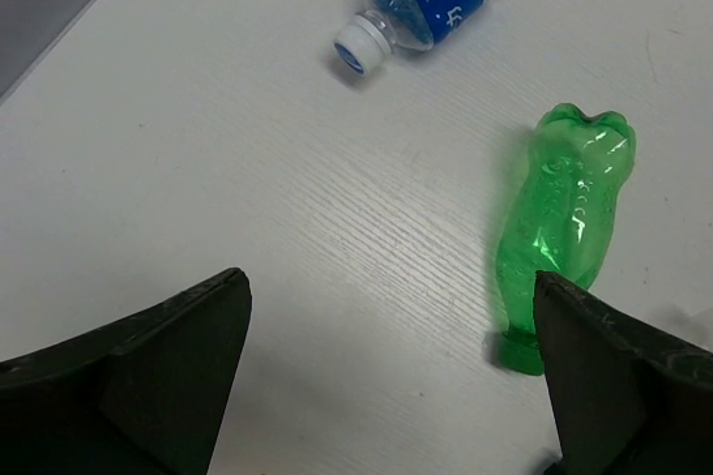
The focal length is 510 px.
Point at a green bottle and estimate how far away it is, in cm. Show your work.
Location: (581, 157)
Edge pixels: (505, 223), (605, 253)
Size in the image = √((605 - 505)² + (253 - 223)²) = 104 px
True size ≈ 5.9 cm
Distance = focal length · true size / size in the image = 510 · 5.9 / 104 = 28.9 cm
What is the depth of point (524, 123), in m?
0.349
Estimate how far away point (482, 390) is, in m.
0.318
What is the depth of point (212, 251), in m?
0.305
